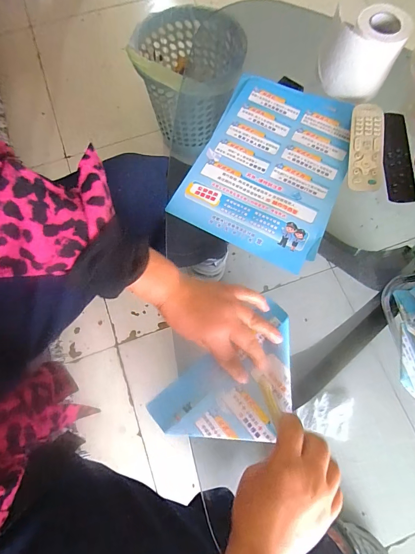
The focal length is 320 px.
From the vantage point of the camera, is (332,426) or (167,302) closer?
(167,302)

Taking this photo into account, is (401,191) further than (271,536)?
Yes

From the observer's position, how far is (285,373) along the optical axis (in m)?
0.386

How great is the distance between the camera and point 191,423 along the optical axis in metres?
0.368

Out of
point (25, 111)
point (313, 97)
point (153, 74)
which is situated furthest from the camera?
point (25, 111)

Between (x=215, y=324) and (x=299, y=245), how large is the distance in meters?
0.182

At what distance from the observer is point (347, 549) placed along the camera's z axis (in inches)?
22.47

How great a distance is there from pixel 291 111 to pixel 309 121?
32 mm

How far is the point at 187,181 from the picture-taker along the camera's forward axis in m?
0.477

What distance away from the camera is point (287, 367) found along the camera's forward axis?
388 millimetres

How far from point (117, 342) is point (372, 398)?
0.636 meters

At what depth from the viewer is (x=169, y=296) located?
1.144 ft

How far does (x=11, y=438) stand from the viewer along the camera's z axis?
0.869 ft

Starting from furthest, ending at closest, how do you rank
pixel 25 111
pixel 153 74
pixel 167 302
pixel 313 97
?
pixel 25 111, pixel 153 74, pixel 313 97, pixel 167 302

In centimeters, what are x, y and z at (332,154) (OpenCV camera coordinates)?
(19.7, -19.3, 49.9)

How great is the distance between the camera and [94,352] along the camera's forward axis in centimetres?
80.6

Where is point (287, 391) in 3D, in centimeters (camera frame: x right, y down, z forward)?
(9.6, 13.6, 38.0)

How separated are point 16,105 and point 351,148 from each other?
1069 mm

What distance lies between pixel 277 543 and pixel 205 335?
18.5 centimetres

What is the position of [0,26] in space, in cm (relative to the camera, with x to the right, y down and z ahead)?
(-72.1, -87.3, 110.8)

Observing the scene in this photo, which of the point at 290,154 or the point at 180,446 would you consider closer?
the point at 290,154

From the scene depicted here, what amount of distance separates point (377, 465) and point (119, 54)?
1.442 m

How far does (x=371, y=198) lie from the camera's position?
0.897 metres
